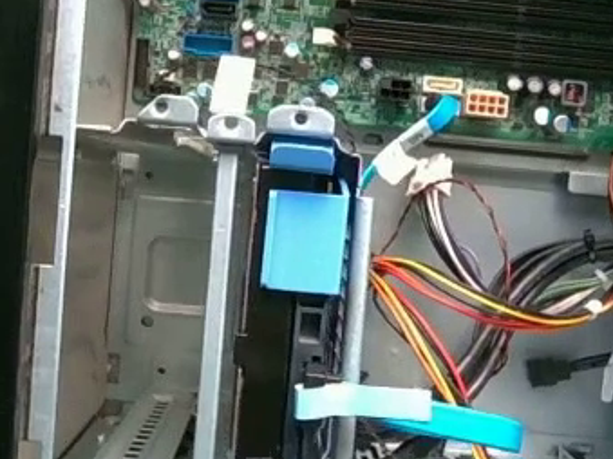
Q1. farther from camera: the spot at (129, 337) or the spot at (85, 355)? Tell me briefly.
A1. That's the spot at (129, 337).

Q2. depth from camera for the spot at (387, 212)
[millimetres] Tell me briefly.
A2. Close to 340mm.

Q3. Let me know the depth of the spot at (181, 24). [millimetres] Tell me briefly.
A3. The spot at (181, 24) sits about 321mm away.

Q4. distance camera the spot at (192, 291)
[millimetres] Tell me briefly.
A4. Its depth is about 342mm.

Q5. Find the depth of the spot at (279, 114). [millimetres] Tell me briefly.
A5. The depth is 184mm.

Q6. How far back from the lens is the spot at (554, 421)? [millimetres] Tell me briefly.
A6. About 353mm from the camera.

